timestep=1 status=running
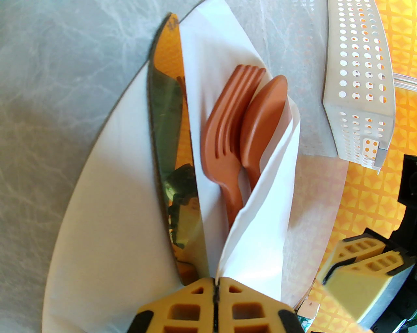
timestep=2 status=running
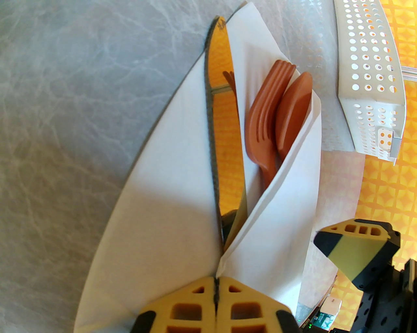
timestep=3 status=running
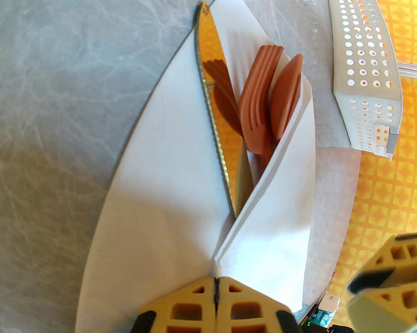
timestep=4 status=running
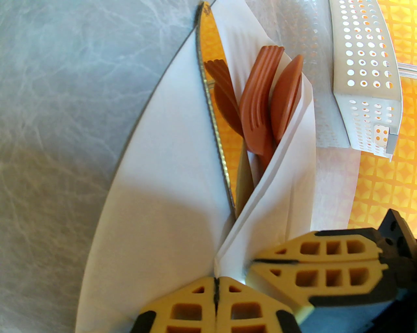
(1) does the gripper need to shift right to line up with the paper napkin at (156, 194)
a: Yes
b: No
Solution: b
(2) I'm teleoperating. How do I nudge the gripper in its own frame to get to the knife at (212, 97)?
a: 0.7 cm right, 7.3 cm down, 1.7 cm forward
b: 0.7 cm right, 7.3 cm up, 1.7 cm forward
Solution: b
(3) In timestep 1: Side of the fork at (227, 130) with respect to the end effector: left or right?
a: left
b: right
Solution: b
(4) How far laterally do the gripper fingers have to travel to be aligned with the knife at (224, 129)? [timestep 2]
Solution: 1.1 cm right
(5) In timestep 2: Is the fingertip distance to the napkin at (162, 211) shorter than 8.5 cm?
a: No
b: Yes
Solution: b
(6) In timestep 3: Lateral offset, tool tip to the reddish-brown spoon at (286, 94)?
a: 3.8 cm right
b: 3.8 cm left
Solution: a
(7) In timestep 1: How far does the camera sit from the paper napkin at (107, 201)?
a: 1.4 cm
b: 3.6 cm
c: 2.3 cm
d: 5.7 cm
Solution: d
